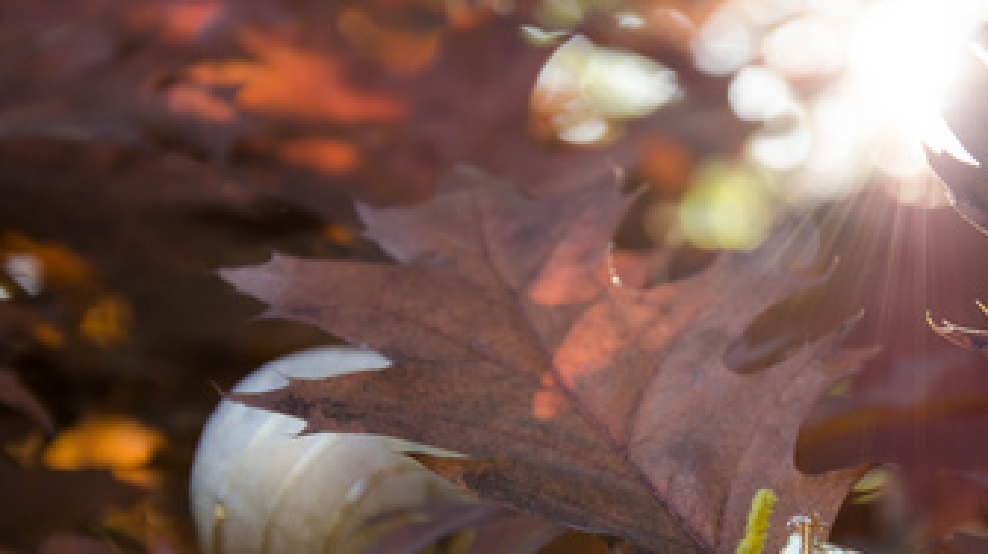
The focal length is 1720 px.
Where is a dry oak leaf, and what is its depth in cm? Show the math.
Position in the image: (570, 369)
Edges: (240, 269), (859, 470)
Span in pixels = sqrt((859 - 240)^2 + (470 - 269)^2) = 651 px
Physical span ≈ 8.5 cm
Distance from the camera = focal length * physical span / span in pixels = 1720 * 8.5 / 651 = 22.5 cm
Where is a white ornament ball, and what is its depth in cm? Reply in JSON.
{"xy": [308, 508], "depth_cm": 25.3}
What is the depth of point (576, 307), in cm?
22.9
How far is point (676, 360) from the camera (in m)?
0.22
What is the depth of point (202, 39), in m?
0.31
